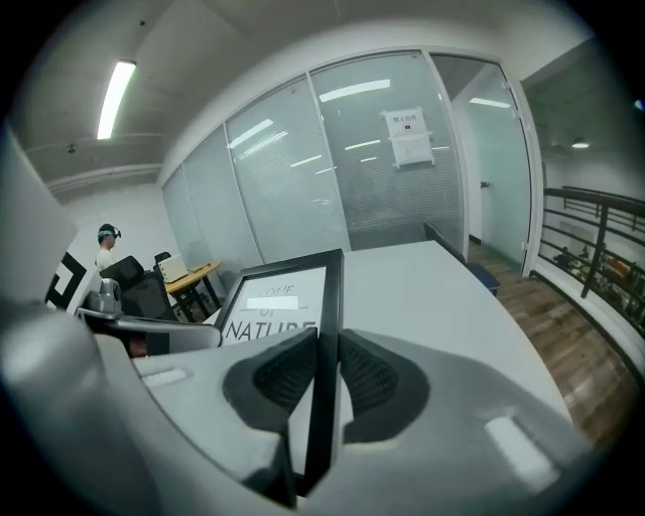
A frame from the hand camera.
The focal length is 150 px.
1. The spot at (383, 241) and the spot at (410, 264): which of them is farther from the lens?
The spot at (383, 241) is more distant.
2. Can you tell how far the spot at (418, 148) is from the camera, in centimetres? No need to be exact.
The camera is 102 cm from the spot at (418, 148).
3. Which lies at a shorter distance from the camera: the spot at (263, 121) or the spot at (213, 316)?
The spot at (213, 316) is in front.
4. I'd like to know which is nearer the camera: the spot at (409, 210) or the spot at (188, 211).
The spot at (409, 210) is the nearer one.
